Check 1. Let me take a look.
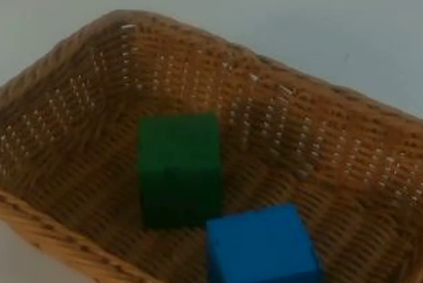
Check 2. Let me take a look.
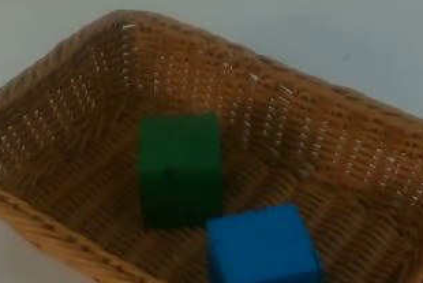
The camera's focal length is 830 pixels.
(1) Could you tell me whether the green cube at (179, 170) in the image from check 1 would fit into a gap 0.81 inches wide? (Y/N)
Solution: N
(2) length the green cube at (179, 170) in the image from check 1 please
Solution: 2.7 inches
